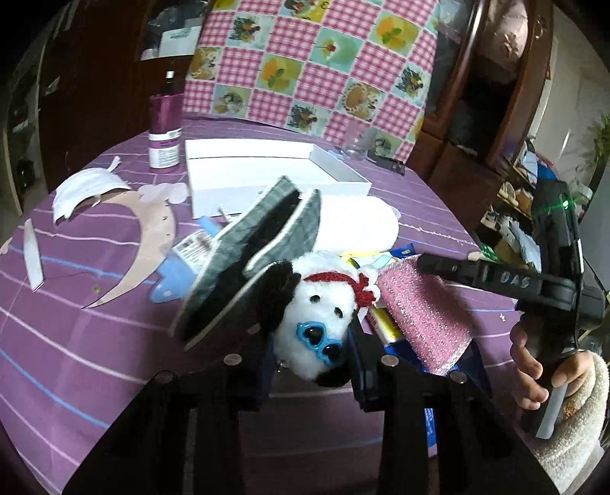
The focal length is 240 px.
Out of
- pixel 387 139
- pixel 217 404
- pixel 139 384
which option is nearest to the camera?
pixel 217 404

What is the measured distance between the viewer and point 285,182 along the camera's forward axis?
0.157 m

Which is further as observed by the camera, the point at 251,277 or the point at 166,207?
the point at 166,207

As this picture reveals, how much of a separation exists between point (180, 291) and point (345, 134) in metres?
0.566

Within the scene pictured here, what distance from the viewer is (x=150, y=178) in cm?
29.6

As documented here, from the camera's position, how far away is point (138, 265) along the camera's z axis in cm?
18.0

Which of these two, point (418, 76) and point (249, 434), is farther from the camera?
point (418, 76)

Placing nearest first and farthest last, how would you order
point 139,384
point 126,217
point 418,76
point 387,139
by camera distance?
point 139,384, point 126,217, point 418,76, point 387,139

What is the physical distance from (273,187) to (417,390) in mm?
143

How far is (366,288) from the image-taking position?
0.140 m

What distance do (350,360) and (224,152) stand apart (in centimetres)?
41.4

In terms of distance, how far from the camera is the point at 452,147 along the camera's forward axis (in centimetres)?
65.7

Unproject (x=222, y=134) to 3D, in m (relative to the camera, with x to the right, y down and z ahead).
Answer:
(-0.227, -0.313, 0.518)

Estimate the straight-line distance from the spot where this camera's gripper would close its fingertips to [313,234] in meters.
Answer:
0.056

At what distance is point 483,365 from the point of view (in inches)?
7.54

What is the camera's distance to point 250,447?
10.7 cm

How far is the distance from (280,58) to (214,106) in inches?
10.22

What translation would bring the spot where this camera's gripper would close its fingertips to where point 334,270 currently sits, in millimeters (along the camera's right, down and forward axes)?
(14, -26, 4)

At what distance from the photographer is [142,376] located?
0.116 metres

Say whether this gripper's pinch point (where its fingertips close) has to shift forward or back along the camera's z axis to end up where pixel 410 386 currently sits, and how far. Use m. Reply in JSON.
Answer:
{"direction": "back", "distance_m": 0.066}

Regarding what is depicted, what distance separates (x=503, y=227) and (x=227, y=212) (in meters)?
1.423

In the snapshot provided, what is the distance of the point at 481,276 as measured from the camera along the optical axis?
0.127 meters

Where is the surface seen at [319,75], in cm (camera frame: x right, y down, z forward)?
(2.7, -50.3, 51.3)

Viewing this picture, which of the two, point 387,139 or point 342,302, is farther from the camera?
point 387,139

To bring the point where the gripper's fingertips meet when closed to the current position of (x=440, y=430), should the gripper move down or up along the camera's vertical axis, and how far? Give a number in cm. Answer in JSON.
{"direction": "down", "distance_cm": 2.6}

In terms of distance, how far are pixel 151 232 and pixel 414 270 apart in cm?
27.2

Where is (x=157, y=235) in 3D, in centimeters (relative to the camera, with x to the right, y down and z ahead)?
(-16.4, -2.2, 21.4)
